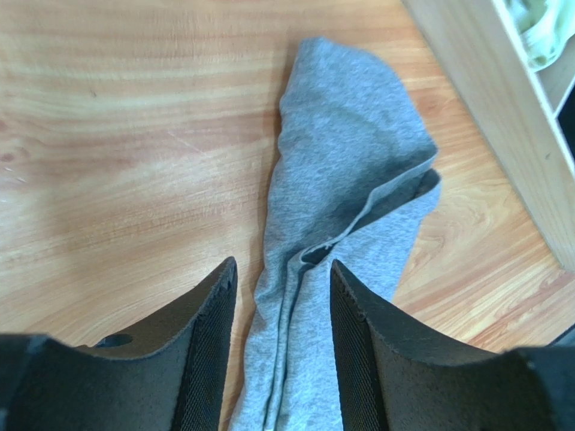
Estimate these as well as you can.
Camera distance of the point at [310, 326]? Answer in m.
0.197 m
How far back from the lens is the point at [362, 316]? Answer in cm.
9.0 cm
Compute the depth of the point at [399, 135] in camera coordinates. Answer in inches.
8.3 in
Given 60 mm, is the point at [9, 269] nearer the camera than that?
No
